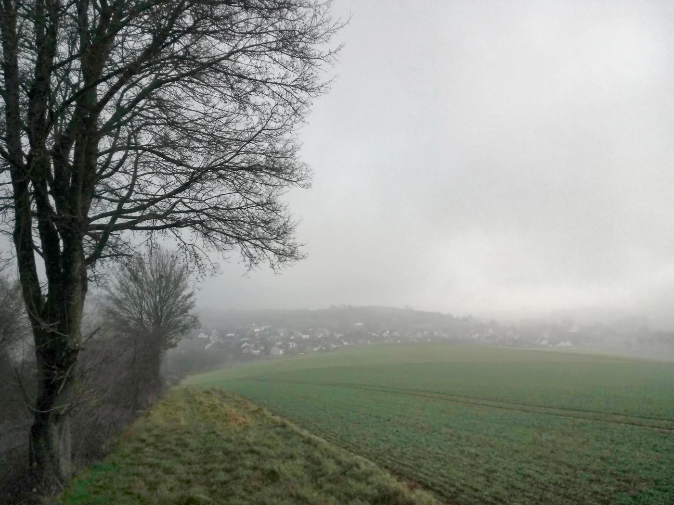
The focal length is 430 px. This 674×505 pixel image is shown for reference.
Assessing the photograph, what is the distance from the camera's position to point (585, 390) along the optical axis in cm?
2578

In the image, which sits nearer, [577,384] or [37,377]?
[37,377]

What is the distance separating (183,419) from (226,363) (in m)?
45.9

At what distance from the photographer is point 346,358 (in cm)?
5725

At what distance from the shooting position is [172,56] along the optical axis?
537 cm

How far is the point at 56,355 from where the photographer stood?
5.59m

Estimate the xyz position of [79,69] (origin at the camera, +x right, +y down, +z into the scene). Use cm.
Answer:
(-298, -212, 504)

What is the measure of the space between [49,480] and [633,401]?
23.7 metres

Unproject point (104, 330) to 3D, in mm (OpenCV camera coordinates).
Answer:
(-9227, 3082, 17234)

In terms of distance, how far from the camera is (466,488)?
8531 mm

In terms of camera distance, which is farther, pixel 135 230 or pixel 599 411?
pixel 599 411

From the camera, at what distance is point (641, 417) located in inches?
682

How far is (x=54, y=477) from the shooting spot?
5539 mm

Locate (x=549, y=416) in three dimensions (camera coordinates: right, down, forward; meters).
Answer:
(9.02, 6.96, 18.45)

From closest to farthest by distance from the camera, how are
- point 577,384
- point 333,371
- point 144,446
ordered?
point 144,446 → point 577,384 → point 333,371

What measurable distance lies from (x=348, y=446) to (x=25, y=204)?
10594mm

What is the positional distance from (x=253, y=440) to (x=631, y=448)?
1030 centimetres

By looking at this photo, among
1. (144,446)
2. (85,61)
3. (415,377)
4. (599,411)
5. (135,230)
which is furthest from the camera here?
(415,377)

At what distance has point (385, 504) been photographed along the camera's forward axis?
6.29 metres

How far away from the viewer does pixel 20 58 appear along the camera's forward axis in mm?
4875

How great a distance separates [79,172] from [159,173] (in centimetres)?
100

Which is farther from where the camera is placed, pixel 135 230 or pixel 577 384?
pixel 577 384

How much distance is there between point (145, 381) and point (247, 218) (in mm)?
21666
